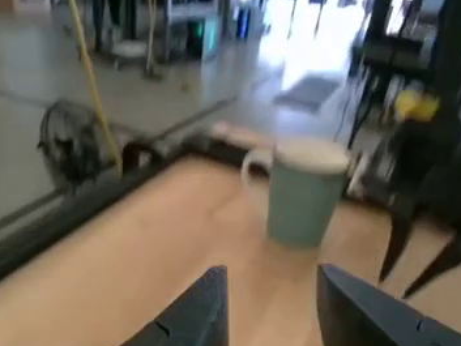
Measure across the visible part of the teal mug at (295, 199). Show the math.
Real size ≈ 13.5 cm
Edges: (295, 139), (295, 246)
Size in the image = 246 − 139 = 107 px
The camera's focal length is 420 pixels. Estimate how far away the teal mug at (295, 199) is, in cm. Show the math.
Distance = focal length × real size ÷ size in the image = 420 × 13.5 ÷ 107 = 53.0 cm
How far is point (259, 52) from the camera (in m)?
5.281
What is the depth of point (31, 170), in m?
2.445
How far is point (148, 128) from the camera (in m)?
3.184
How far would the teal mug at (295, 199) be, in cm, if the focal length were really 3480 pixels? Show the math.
Distance = focal length × real size ÷ size in the image = 3480 × 13.5 ÷ 107 = 439.1 cm
